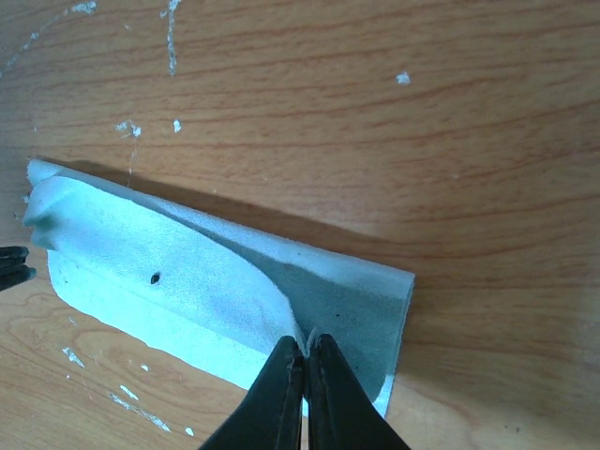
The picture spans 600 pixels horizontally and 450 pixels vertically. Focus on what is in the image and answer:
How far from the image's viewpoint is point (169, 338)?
13.0 cm

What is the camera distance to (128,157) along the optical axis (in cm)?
11.7

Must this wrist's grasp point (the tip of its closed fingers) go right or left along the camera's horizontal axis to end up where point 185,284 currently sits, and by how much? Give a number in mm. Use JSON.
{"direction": "left", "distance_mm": 34}

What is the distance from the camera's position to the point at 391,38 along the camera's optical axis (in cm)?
7.7

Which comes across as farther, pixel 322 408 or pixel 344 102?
pixel 344 102

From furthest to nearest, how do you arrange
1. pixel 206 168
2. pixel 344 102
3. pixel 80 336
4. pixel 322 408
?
pixel 80 336 > pixel 206 168 > pixel 344 102 > pixel 322 408

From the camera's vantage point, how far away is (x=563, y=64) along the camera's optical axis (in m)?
0.07

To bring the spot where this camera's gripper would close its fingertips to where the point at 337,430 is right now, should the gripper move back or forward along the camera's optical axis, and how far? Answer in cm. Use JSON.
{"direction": "back", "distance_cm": 4.2}

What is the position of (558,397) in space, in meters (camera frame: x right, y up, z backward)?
(0.058, -0.039, -0.081)

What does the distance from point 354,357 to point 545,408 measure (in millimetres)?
44

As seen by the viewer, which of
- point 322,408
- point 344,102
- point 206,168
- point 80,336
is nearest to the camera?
point 322,408

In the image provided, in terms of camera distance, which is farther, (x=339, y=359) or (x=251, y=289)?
(x=251, y=289)

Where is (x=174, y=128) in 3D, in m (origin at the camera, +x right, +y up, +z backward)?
(-0.037, 0.028, -0.107)

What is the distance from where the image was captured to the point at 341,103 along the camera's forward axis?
8.5 centimetres

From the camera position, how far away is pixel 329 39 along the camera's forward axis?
0.08m

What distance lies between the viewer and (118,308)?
13.8 cm

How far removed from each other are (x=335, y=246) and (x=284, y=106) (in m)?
0.04

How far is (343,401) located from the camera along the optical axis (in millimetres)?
61

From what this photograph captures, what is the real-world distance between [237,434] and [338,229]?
0.176 ft

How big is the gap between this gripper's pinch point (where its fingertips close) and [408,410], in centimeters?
3.3

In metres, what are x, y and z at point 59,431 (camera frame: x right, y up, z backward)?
(-0.123, -0.107, -0.186)

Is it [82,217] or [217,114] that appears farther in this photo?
[82,217]

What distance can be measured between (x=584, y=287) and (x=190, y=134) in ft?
0.34

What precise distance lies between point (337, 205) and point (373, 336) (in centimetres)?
3.3

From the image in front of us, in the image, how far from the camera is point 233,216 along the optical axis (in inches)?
4.17

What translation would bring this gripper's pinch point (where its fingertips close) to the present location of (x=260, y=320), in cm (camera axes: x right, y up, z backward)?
(-1.2, 0.7, -0.3)

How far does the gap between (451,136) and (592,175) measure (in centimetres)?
2.7
